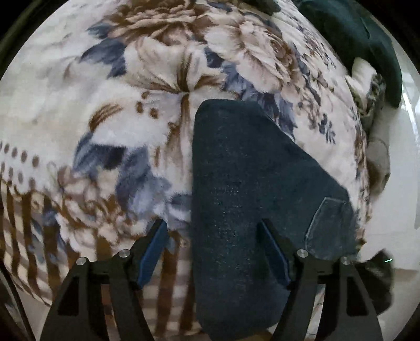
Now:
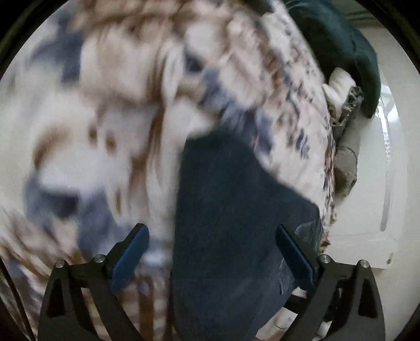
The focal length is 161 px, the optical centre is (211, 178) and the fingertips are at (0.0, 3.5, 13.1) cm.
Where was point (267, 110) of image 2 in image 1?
[286, 94]
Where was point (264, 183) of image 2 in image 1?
[285, 157]
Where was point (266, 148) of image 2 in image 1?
[288, 126]
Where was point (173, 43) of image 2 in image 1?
[195, 45]
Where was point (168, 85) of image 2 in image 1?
[194, 76]
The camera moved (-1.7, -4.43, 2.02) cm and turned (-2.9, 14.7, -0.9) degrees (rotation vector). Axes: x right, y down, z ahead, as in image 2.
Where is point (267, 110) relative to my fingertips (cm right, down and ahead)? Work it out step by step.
Match in image 1: (286, 94)
Lens distortion: too large to triangulate
Estimated depth: about 20.7 cm
Right of the camera: about 8.0 cm
Down from the camera: about -9.8 cm
Offset = (right, down, depth) - fingertips = (8.0, -9.8, 20.7) - (0.0, 3.5, 13.1) = (8.0, -13.3, 7.6) cm
Would closing now pinch that exact spot? no
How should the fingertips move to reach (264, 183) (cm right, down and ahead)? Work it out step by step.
Match in image 1: (285, 157)
Lens distortion: too large to triangulate
Estimated depth: about 18.9 cm
Right of the camera: about 6.5 cm
Down from the camera: about 0.6 cm
Offset = (right, down, depth) - fingertips = (6.5, 0.6, 18.9) - (0.0, 3.5, 13.1) = (6.5, -2.9, 5.8) cm
Would closing now pinch that exact spot? no
